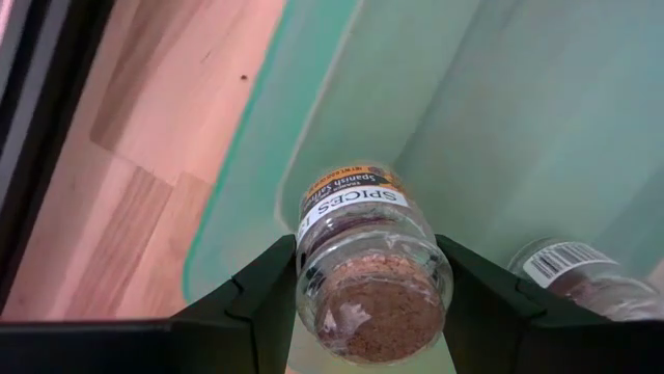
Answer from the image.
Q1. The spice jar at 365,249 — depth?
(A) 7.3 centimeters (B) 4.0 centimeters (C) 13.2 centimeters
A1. (A) 7.3 centimeters

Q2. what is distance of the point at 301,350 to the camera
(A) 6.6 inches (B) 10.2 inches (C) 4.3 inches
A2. (A) 6.6 inches

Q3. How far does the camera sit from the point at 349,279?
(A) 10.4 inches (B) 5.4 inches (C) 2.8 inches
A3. (C) 2.8 inches

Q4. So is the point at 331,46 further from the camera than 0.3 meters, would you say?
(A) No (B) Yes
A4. (A) No

